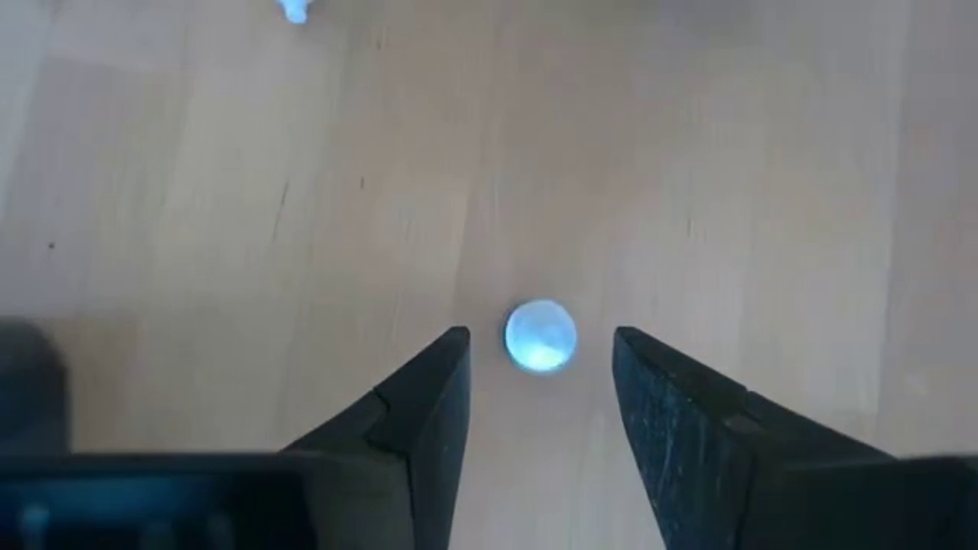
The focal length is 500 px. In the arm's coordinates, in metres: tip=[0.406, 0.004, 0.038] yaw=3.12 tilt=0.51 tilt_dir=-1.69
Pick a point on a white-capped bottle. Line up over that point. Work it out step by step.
White-capped bottle: at (538, 335)
Spot straight below the gripper: (515, 356)
Gap right in the image ≈ 0.007 m
Gap up in the image ≈ 0.006 m
Image right, in the arm's axes = (cos(yaw), sin(yaw)) = (cos(3.12), sin(3.12)) = (-1.000, 0.022)
Image up, in the arm's axes = (-sin(yaw), cos(yaw)) = (-0.022, -1.000)
Move = gap right * image right + gap up * image up = 0.007 * (-1.000, 0.022) + 0.006 * (-0.022, -1.000) = (-0.007, -0.006) m
Target = tip + move = (0.406, 0.004) + (-0.007, -0.006) = (0.399, -0.002) m
Distance to move = sqrt((-0.007)^2 + (-0.006)^2) = 0.009 m
Lined up already (within 0.02 m)? 0.009 < 0.02, so yes
